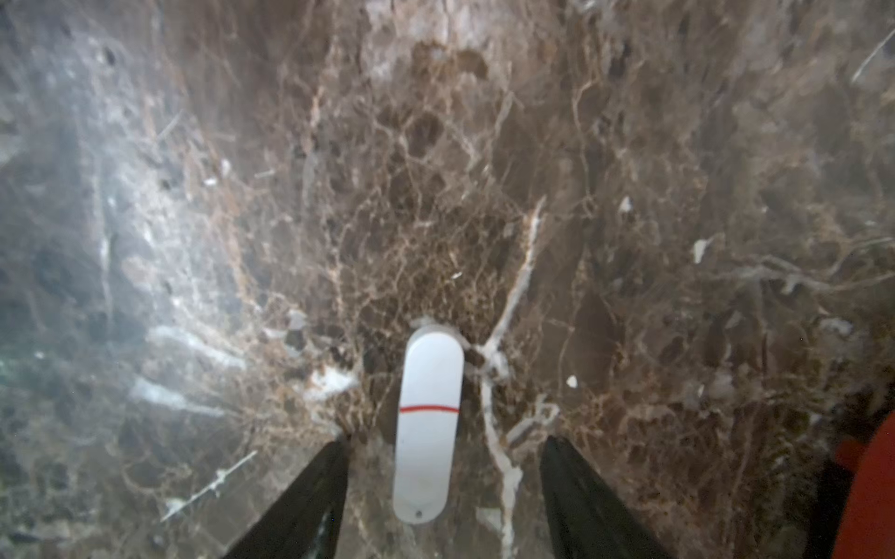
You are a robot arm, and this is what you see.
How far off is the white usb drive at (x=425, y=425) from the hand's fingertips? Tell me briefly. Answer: The white usb drive at (x=425, y=425) sits 14 mm from the gripper's fingertips.
